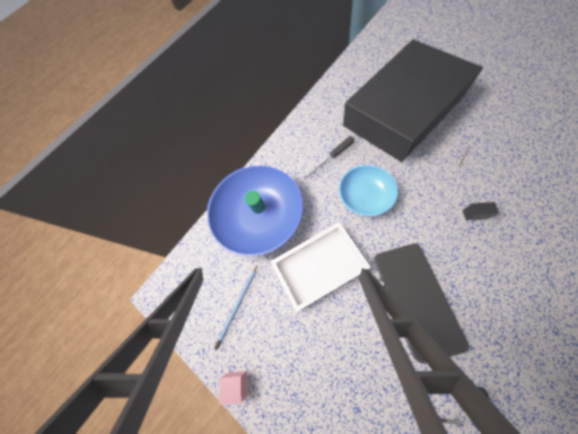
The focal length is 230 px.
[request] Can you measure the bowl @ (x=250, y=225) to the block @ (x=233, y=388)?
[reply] 9.7 inches
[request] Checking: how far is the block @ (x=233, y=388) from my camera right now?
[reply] 12.4 inches
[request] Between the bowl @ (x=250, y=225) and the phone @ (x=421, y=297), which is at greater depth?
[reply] The bowl
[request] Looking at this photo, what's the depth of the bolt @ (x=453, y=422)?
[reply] 11.3 inches
